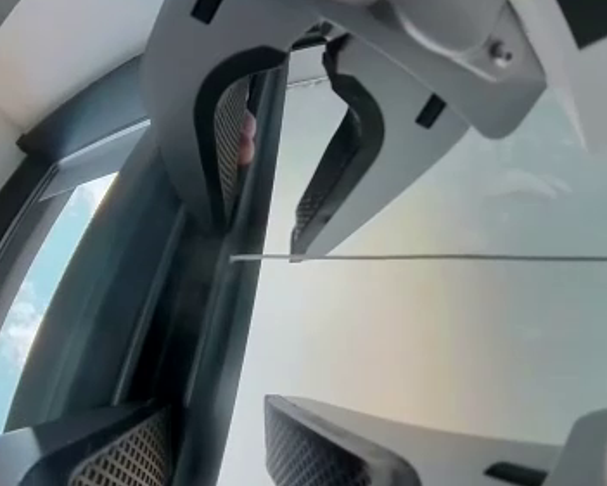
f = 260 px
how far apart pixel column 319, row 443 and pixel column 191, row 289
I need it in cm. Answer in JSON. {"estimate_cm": 8.8}
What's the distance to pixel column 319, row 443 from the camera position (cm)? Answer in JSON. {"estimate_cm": 7.1}
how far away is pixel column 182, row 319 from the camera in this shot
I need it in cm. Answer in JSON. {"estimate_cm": 11.0}
